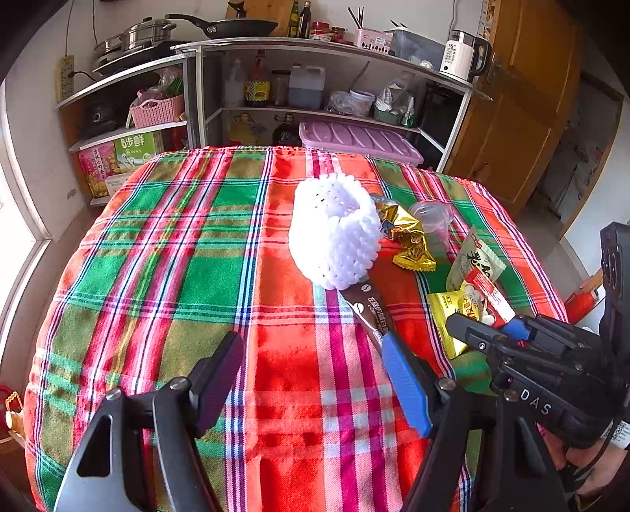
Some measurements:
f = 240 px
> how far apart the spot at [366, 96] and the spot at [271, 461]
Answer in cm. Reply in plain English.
Straight-line distance, the spot at [366, 96] to the spot at [271, 461]: 122.2 centimeters.
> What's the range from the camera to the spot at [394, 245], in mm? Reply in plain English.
The z-distance from the camera to the spot at [394, 245] is 200 millimeters.
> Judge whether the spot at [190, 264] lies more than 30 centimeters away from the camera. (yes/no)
No.
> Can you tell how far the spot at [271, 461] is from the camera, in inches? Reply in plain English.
The z-distance from the camera to the spot at [271, 461] is 3.7 inches.
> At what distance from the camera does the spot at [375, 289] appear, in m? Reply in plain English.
Measured from the camera, the spot at [375, 289] is 0.164 meters away.
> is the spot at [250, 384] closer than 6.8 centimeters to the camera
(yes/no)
No.
